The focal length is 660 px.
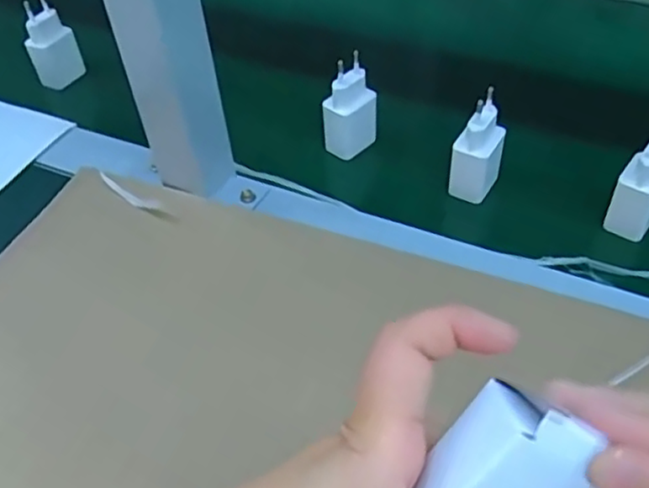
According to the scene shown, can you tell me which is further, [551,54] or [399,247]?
[551,54]

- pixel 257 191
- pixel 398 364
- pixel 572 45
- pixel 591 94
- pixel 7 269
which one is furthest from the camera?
pixel 572 45

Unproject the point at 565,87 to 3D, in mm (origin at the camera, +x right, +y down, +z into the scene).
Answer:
(235, -152, 640)

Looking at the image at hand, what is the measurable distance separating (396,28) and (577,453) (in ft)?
2.325

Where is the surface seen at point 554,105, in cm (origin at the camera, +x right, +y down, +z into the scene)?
(22.7, -13.6, 64.7)

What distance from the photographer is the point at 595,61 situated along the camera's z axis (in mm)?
844

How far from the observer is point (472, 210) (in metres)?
0.525

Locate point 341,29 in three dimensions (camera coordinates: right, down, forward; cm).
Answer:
(2.1, -26.5, 80.9)

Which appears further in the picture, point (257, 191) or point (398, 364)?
point (257, 191)

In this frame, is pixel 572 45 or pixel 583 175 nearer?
pixel 583 175

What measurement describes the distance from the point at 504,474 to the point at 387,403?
3.7 centimetres

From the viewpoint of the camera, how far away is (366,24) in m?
0.805

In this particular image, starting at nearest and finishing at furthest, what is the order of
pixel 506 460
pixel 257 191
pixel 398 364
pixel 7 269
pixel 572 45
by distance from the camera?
pixel 506 460 < pixel 398 364 < pixel 7 269 < pixel 257 191 < pixel 572 45

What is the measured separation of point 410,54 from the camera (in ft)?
2.684

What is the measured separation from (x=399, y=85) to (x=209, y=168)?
445 mm

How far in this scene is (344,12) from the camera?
0.804 meters

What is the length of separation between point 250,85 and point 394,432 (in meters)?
0.684

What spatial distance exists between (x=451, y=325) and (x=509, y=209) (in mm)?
336

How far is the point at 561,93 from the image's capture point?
2.106ft

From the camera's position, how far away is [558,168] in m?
0.500

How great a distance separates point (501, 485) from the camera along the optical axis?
172mm

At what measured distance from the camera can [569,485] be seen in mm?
174
